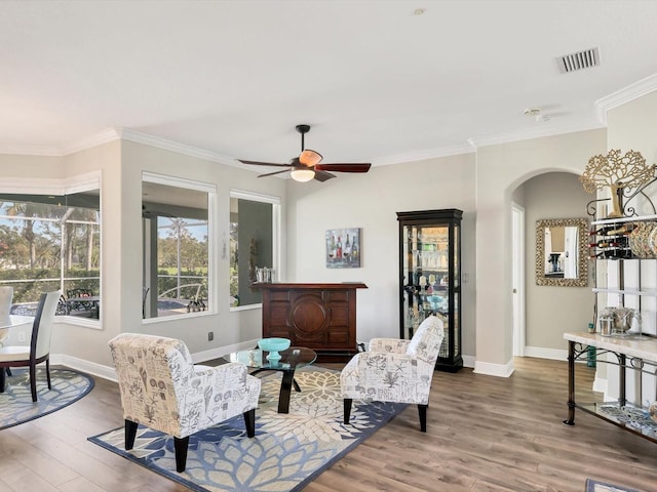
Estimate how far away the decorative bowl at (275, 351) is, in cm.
394.7
